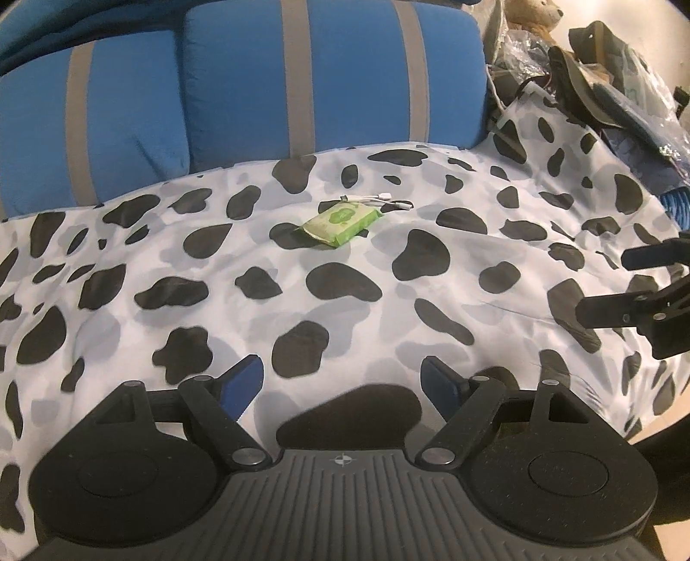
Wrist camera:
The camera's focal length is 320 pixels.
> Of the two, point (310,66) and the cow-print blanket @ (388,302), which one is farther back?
Point (310,66)
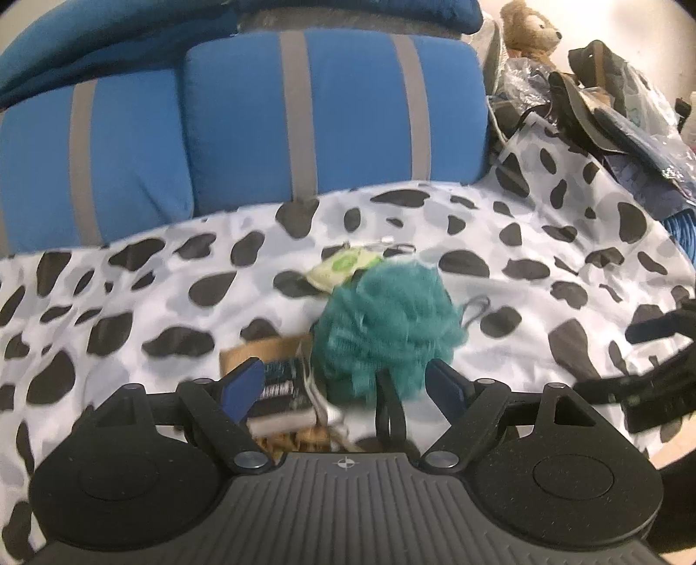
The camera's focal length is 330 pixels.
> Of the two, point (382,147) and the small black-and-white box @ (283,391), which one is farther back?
Point (382,147)
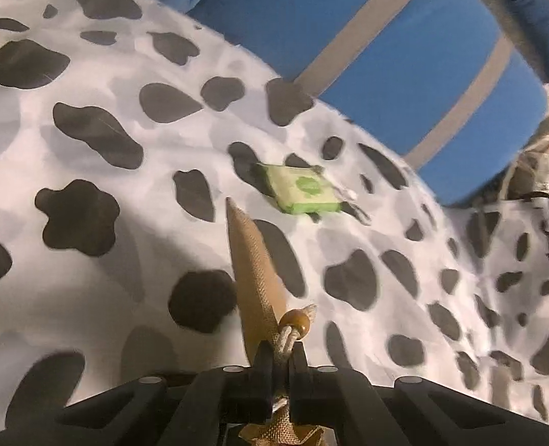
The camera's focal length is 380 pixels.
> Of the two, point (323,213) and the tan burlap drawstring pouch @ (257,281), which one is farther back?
Point (323,213)
